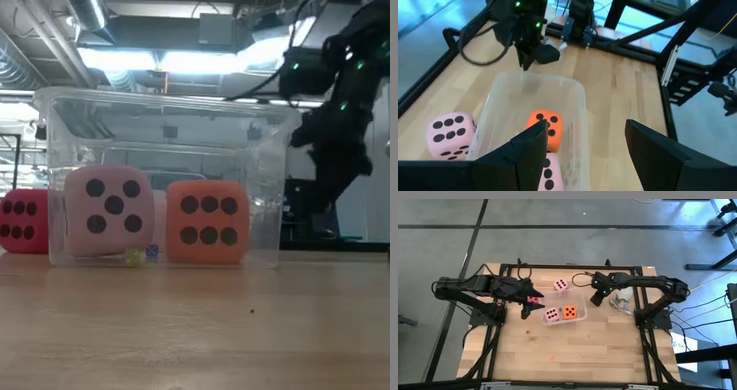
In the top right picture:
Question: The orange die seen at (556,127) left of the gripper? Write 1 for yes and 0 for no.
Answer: 1

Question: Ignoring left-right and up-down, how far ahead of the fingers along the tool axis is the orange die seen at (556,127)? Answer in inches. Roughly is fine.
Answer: About 9 inches.

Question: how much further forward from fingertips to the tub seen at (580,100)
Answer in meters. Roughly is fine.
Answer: About 0.23 meters.

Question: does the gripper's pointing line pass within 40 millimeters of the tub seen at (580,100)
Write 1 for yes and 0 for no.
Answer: 0

